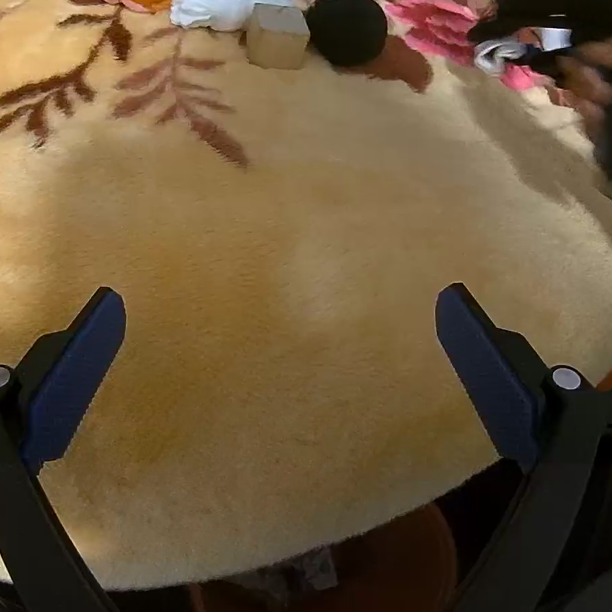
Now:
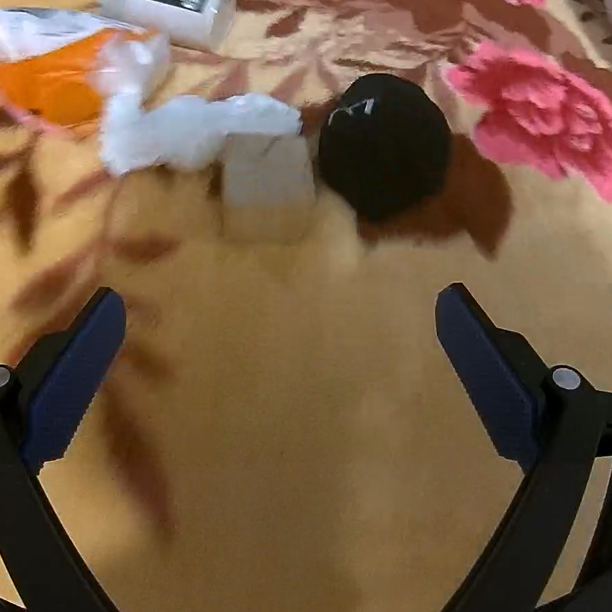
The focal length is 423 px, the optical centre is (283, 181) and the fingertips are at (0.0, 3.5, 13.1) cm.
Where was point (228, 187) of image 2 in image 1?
[259, 25]
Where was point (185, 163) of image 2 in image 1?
[227, 22]
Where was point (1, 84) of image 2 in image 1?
out of view
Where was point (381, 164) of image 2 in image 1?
[345, 28]
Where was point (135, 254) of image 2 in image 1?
[197, 65]
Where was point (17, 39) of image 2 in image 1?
out of view
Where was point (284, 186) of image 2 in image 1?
[292, 25]
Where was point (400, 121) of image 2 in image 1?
[355, 6]
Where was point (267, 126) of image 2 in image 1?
[278, 2]
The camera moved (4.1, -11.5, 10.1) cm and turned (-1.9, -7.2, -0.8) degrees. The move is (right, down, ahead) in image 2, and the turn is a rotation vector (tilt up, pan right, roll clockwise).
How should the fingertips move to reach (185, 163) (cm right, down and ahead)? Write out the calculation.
Match in image 1: (227, 22)
Lens distortion: too large to triangulate
Estimated depth ≈ 18.0 cm
Right of the camera = (x − centre x) × depth ÷ focal length = (185 − 283) × 18.0 ÷ 423 = -4.2 cm
Down from the camera = (y − centre y) × depth ÷ focal length = (163 − 181) × 18.0 ÷ 423 = -0.8 cm
Offset = (right, down, depth) − fingertips = (-4.2, -0.8, 18.0) − (0.0, 3.5, 13.1) = (-4.2, -4.3, 4.9) cm
Between the fingers? no
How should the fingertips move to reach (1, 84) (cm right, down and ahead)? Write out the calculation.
Match in image 1: out of view, so can't triangulate
Estimated depth ≈ 17.6 cm
Right of the camera ≈ -14.3 cm
Down from the camera ≈ -4.9 cm
Offset = (right, down, depth) − fingertips = (-14.3, -4.9, 17.6) − (0.0, 3.5, 13.1) = (-14.3, -8.4, 4.5) cm
Between the fingers? no
